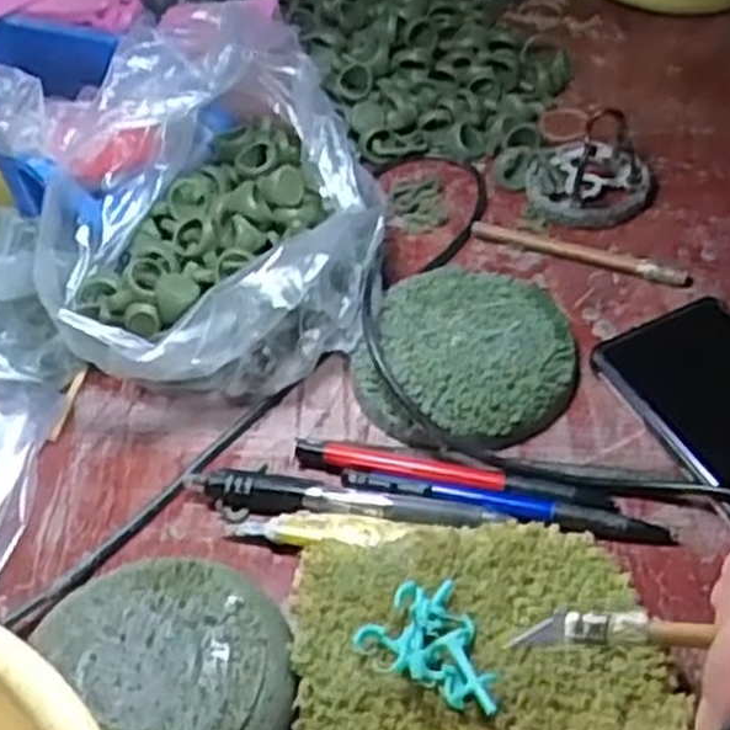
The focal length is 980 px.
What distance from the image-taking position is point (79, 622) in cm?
37.1

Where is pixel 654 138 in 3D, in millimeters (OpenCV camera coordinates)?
(177, -138, 596)

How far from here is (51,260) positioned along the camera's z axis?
48.2 cm

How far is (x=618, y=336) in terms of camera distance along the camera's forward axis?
476 millimetres

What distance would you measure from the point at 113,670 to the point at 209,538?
8.7 cm

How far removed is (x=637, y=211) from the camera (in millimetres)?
544

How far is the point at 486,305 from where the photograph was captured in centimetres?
47.9

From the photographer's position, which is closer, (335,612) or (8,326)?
(335,612)

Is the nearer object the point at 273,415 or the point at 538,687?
the point at 538,687

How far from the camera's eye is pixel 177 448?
46.9 cm

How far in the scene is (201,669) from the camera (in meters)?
0.353

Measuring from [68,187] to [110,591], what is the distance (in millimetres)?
231

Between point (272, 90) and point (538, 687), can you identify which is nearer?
point (538, 687)

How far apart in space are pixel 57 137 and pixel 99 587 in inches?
10.02

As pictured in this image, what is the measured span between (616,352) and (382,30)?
29.2 cm

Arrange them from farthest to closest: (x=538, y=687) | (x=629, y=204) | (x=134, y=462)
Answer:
(x=629, y=204), (x=134, y=462), (x=538, y=687)

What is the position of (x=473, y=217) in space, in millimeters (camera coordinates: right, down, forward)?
(61, -83, 550)

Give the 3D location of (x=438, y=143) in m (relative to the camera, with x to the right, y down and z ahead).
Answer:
(0.045, -0.134, 0.595)

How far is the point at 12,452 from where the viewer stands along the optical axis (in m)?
0.463

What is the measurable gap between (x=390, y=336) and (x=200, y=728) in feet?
0.676

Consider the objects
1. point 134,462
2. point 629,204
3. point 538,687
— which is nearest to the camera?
point 538,687

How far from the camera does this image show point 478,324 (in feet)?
1.535

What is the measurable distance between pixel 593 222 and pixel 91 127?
268mm
